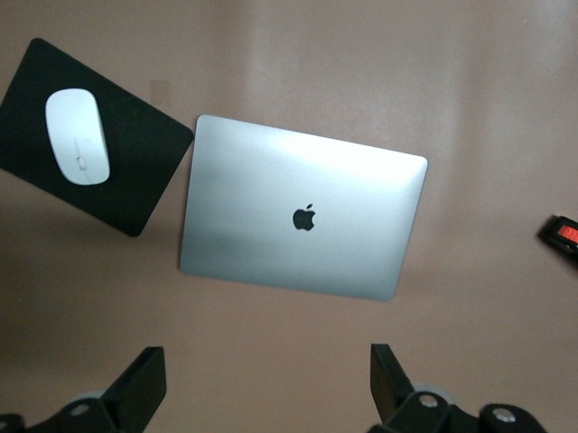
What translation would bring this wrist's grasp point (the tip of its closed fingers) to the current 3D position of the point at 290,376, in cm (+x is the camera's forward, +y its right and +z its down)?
(36.4, 0.8, 17.5)

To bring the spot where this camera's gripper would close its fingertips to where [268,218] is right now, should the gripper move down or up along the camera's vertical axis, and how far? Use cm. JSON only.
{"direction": "up", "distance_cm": 6.4}

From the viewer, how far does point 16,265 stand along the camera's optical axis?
45.4 cm

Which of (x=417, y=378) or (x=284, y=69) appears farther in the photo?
(x=417, y=378)

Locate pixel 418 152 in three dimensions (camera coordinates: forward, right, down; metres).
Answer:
(0.468, 0.170, -0.091)

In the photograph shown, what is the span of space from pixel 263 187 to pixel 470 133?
0.287 meters

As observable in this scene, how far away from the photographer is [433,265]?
50.8 centimetres

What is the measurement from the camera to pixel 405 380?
118 mm

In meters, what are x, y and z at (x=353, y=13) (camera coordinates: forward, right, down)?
(0.422, 0.075, -0.251)

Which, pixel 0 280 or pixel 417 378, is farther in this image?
pixel 417 378

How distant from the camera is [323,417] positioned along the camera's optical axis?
0.550 m

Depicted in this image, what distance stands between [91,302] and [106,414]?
43.5 cm

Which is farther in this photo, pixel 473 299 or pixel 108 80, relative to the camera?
pixel 473 299

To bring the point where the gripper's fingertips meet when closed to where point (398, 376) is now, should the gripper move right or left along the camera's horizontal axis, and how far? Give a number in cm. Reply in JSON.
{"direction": "right", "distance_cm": 4.7}

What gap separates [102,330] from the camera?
48.4cm

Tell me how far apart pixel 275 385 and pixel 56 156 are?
429mm

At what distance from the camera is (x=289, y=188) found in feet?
1.500

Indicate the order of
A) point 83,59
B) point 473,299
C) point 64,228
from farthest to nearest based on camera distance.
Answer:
point 473,299 → point 64,228 → point 83,59

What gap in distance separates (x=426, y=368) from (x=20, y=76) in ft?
2.227

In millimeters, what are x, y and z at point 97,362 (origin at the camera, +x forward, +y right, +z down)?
(494, -277, 202)

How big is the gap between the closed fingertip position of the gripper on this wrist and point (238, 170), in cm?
31.3

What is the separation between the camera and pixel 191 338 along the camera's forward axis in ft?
1.638

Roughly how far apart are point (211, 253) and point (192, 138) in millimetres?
150

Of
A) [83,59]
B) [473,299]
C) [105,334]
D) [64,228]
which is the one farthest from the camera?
[473,299]

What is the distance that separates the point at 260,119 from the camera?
0.440m

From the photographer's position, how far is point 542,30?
44.7 cm

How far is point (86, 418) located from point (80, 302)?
44.1 cm
